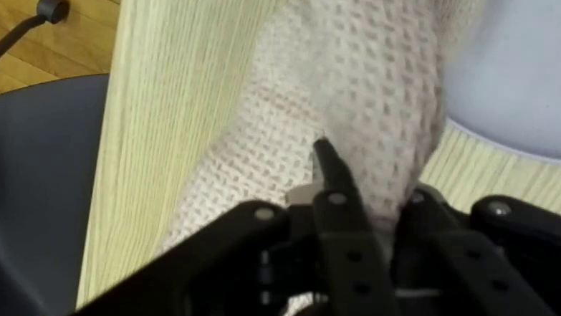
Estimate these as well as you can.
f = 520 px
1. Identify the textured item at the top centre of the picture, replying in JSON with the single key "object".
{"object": "cloth"}
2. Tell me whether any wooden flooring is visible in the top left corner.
Yes, some wooden flooring is visible there.
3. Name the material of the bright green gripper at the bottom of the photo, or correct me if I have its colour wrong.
The gripper is black, not green.
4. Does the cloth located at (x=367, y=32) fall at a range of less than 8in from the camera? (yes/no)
Yes.
